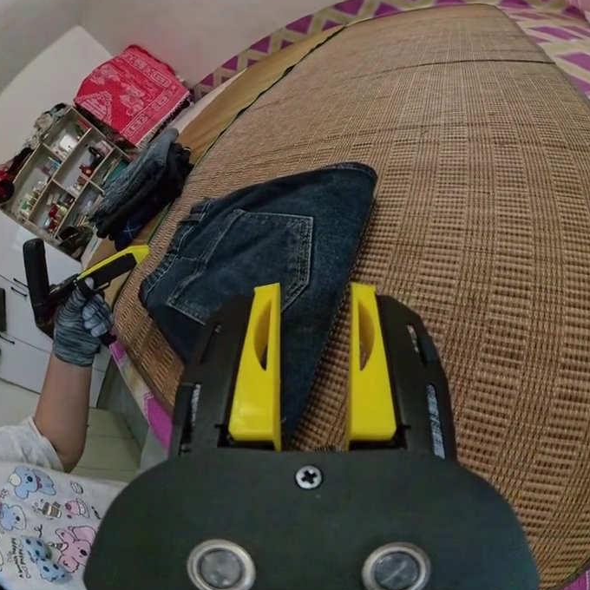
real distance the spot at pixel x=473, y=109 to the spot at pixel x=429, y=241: 24.9 centimetres.
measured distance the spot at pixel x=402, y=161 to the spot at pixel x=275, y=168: 23.1 centimetres.
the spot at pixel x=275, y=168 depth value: 40.5 centimetres.
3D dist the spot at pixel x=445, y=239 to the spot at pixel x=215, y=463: 23.4 centimetres.
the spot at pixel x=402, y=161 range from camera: 25.9 centimetres.
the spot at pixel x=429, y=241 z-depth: 20.5 centimetres.
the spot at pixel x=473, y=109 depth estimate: 22.7 centimetres.
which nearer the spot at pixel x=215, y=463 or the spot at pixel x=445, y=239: The spot at pixel x=215, y=463.
